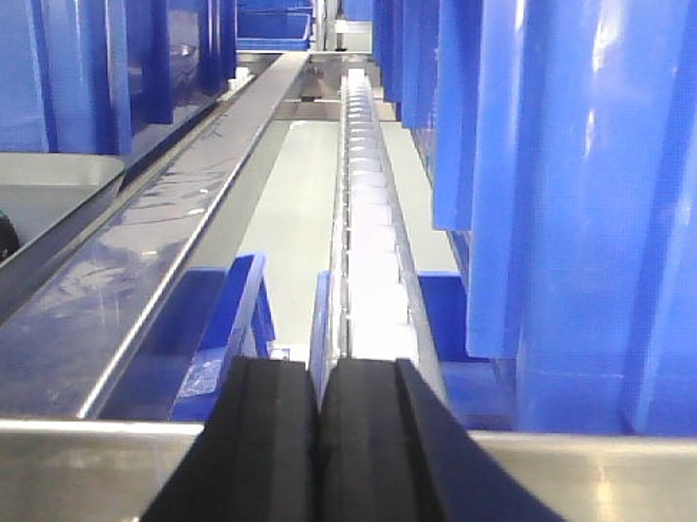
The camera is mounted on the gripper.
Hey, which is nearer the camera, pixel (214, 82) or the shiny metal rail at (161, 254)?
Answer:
shiny metal rail at (161, 254)
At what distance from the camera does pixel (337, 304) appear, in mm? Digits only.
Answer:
292
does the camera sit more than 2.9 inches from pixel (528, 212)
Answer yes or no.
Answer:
yes
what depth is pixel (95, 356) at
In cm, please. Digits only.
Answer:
20.7
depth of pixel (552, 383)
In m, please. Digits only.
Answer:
0.193
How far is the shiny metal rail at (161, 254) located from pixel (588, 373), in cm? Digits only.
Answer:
15.7
